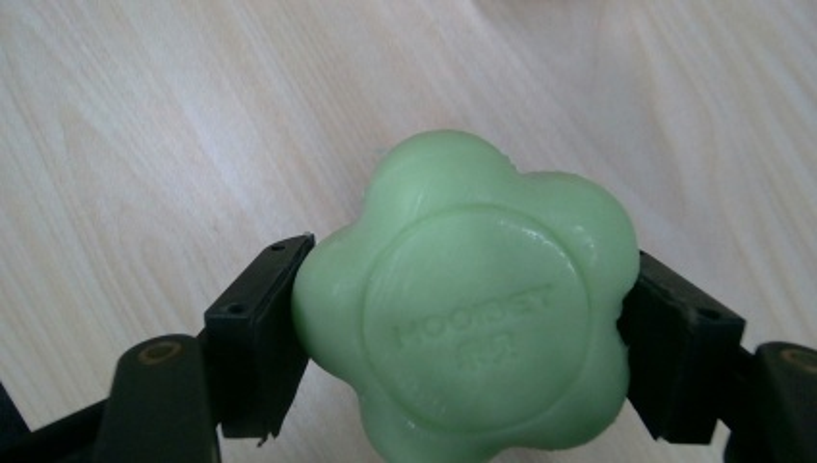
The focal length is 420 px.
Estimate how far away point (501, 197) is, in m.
0.067
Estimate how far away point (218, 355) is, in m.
0.067
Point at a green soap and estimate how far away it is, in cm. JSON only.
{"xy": [457, 296], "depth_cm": 6.7}
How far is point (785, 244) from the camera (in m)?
0.147
